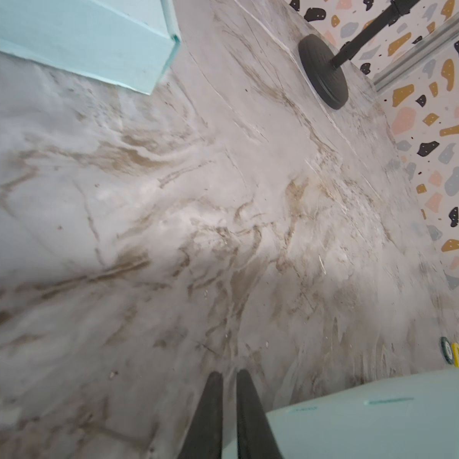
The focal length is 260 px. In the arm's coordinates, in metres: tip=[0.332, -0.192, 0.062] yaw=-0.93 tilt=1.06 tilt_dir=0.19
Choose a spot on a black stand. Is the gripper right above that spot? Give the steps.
Black stand: pixel (321, 64)
Spot straight below the gripper: (163, 385)
Gap right in the picture ≈ 0.199 m
Gap up in the picture ≈ 0.391 m
Picture right, in the arm's axes = (cos(yaw), sin(yaw)) = (cos(-0.93), sin(-0.93)) = (0.598, -0.802)
Picture up, in the arm's axes = (-sin(yaw), cos(yaw)) = (0.802, 0.598)
Move = gap right · picture right + gap up · picture up = 0.199 · (0.598, -0.802) + 0.391 · (0.802, 0.598) = (0.433, 0.074) m
Goal = tip + move = (0.332, -0.192) + (0.433, 0.074) = (0.765, -0.118) m
Length of the move = √(0.433² + 0.074²) = 0.439 m
Lined up (within 0.02 m)? 0.439 ≥ 0.02, so no
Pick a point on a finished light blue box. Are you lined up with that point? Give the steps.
Finished light blue box: pixel (109, 40)
Spot straight below the gripper: (163, 385)
Gap right in the picture ≈ -0.063 m
Gap up in the picture ≈ 0.157 m
Picture right, in the arm's axes = (cos(yaw), sin(yaw)) = (cos(-0.93), sin(-0.93)) = (0.598, -0.802)
Picture up, in the arm's axes = (-sin(yaw), cos(yaw)) = (0.802, 0.598)
Move = gap right · picture right + gap up · picture up = -0.063 · (0.598, -0.802) + 0.157 · (0.802, 0.598) = (0.088, 0.144) m
Goal = tip + move = (0.332, -0.192) + (0.088, 0.144) = (0.420, -0.048) m
Length of the move = √(0.088² + 0.144²) = 0.169 m
Lined up (within 0.02 m)? 0.169 ≥ 0.02, so no
